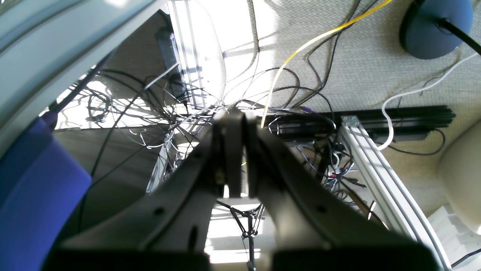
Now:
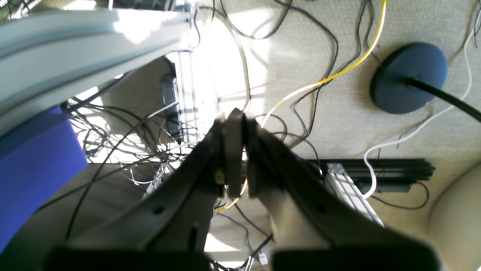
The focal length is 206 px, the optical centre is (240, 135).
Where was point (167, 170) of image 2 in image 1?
[176, 131]
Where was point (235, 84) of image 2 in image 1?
[242, 34]
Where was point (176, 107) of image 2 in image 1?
[178, 68]
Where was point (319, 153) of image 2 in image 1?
[333, 105]
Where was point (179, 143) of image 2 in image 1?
[185, 104]
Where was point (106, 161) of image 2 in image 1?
[115, 126]
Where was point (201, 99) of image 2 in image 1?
[205, 56]
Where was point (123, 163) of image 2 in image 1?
[131, 127]
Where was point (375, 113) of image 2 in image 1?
[401, 59]
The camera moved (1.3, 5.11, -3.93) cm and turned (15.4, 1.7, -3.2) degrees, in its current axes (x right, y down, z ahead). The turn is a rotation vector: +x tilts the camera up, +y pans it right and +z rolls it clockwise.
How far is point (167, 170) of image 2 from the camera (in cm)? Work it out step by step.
In image 1: (176, 131)
Lens distortion: small
With the camera's turn undone = (176, 131) rotated by (-15.4, -1.7, 3.2) degrees = (166, 184)
Shift in y = 184 − 170 = 14 px
Pixels from centre = 184 − 135 = 49 px
Depth = (focal length × move down − pixels from centre × move ahead) ÷ shift = (206 × 5.11 − 49 × (-3.93)) ÷ 14 = (1052.66 − (-192.57)) ÷ 14 = 1245.23 ÷ 14 = 88.9 cm
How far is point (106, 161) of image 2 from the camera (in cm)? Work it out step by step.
In image 1: (115, 126)
Lens distortion: small
With the camera's turn undone = (115, 126) rotated by (-15.4, -1.7, 3.2) degrees = (103, 175)
Shift in y = 175 − 161 = 14 px
Pixels from centre = 175 − 135 = 40 px
Depth = (focal length × move down − pixels from centre × move ahead) ÷ shift = (206 × 5.11 − 40 × (-3.93)) ÷ 14 = (1052.66 − (-157.2)) ÷ 14 = 1209.86 ÷ 14 = 86.4 cm
